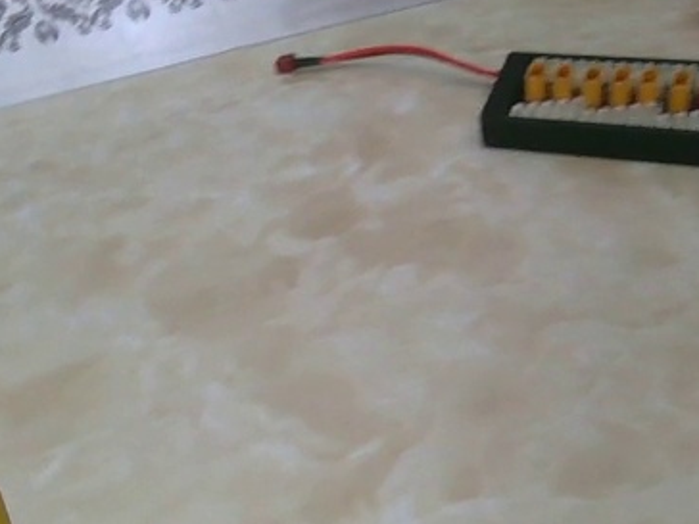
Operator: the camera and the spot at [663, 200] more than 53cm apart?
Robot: No
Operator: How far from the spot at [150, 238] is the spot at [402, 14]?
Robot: 24.5cm
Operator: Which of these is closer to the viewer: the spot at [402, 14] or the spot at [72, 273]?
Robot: The spot at [72, 273]
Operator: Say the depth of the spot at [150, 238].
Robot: 38.0cm
